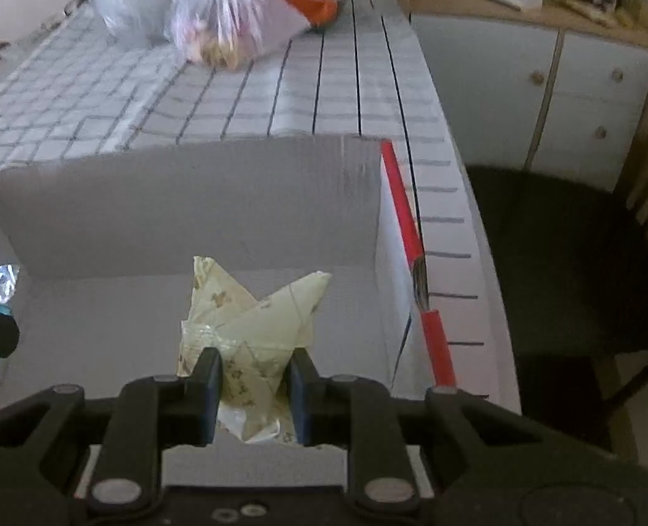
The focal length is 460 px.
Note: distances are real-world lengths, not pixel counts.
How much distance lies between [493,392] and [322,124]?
313mm

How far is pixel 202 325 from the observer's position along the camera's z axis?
138 mm

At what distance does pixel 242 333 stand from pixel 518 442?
83mm

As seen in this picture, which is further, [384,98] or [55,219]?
[384,98]

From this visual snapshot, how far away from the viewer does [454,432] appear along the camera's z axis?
74 millimetres

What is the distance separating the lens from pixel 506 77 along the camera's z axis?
2.446ft

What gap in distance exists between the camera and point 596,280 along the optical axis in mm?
716

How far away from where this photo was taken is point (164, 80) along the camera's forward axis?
525 millimetres

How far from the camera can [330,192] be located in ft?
0.954

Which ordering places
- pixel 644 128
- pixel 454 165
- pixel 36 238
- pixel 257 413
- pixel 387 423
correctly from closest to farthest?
pixel 387 423 → pixel 257 413 → pixel 36 238 → pixel 454 165 → pixel 644 128

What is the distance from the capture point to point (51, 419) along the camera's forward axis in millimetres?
68

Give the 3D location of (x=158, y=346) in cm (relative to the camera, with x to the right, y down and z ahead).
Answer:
(-10.9, 5.6, 29.0)

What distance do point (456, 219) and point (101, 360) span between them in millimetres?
286

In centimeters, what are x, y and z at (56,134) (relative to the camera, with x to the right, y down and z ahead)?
(-31.5, -15.4, 46.9)

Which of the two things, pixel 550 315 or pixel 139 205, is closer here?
pixel 139 205

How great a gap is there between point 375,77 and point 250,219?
322 millimetres

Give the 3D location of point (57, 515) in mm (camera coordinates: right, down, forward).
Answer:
(-32, 33, 45)

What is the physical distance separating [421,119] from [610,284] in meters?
0.517

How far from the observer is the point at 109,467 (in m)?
0.058

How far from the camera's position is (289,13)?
494 millimetres

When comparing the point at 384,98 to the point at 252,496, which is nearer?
the point at 252,496

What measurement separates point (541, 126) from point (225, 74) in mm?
623

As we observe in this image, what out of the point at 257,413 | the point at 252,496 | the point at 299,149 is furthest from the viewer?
the point at 299,149
